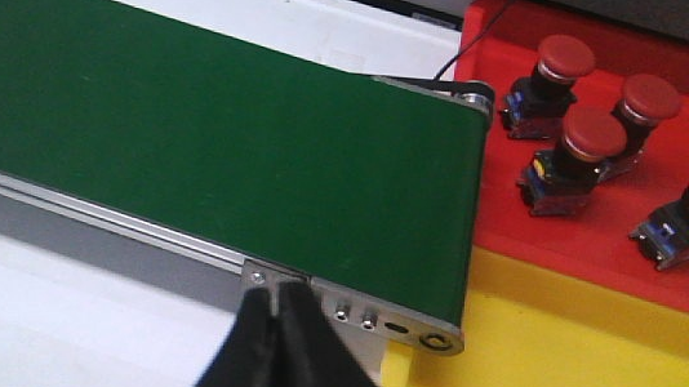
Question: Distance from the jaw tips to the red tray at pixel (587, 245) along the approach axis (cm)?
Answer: About 28.3 centimeters.

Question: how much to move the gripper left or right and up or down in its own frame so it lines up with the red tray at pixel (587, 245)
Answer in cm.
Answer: Right by 20.5 centimeters, down by 13.0 centimeters.

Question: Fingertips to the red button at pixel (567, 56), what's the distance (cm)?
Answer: About 37.9 centimeters.

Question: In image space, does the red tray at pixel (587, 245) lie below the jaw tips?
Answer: No.

